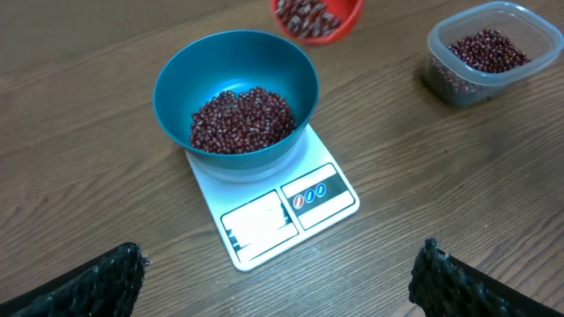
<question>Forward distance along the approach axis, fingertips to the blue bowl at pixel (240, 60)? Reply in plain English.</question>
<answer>The fingertips would draw level with the blue bowl at pixel (240, 60) after a forward move of 29.9 centimeters.</answer>
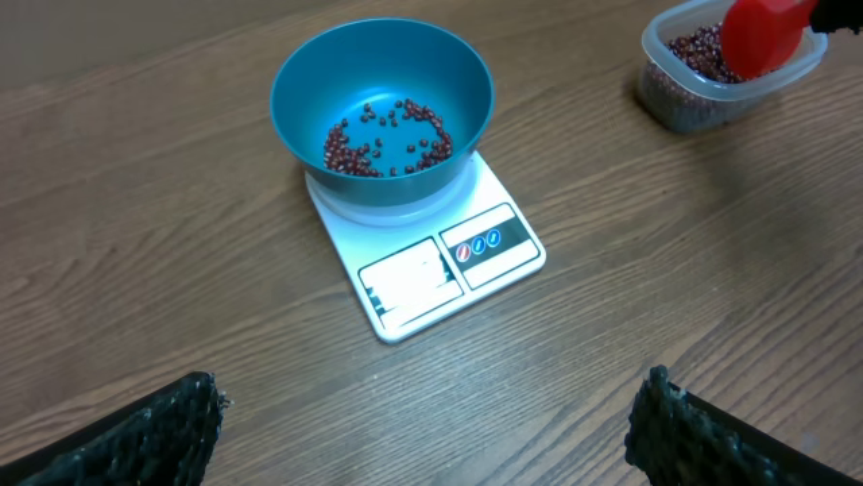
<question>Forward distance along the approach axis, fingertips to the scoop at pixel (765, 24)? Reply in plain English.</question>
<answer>The fingertips would draw level with the scoop at pixel (765, 24) after a forward move of 31.6 centimeters.</answer>
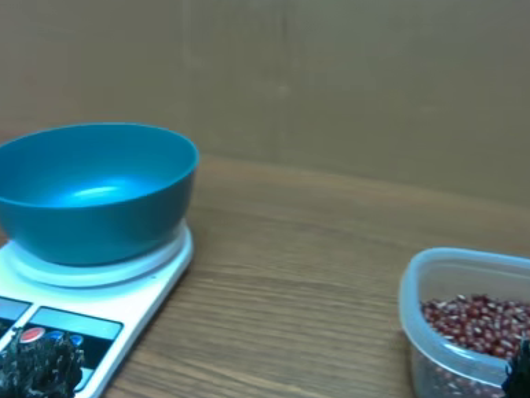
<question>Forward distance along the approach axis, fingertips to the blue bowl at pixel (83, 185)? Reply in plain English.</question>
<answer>The fingertips would draw level with the blue bowl at pixel (83, 185) after a forward move of 32.0 centimeters.</answer>
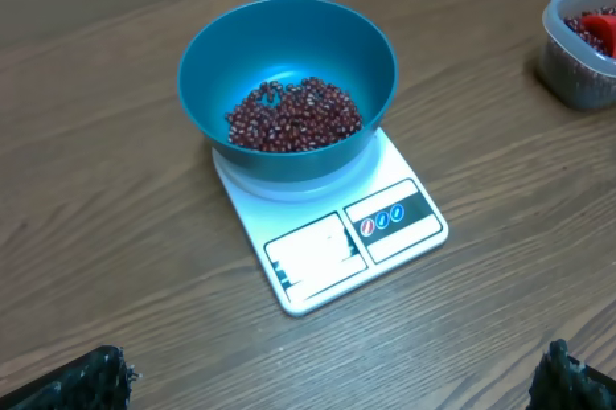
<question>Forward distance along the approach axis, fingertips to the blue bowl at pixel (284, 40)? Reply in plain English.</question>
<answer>The fingertips would draw level with the blue bowl at pixel (284, 40) after a forward move of 35.1 centimeters.</answer>
